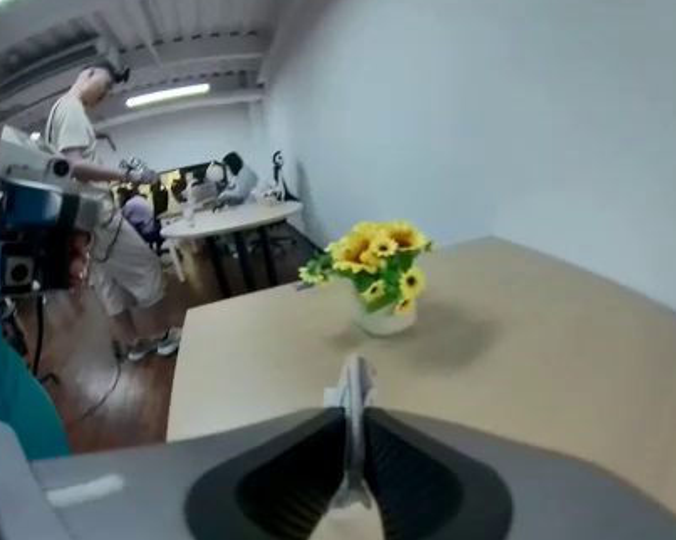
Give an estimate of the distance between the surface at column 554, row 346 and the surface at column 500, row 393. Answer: 15.3 centimetres
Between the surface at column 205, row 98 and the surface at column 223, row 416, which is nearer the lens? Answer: the surface at column 223, row 416
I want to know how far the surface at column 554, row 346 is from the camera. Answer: 30.9 centimetres
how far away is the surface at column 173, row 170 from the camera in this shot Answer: 421.5 centimetres
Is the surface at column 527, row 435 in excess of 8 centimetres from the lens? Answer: yep
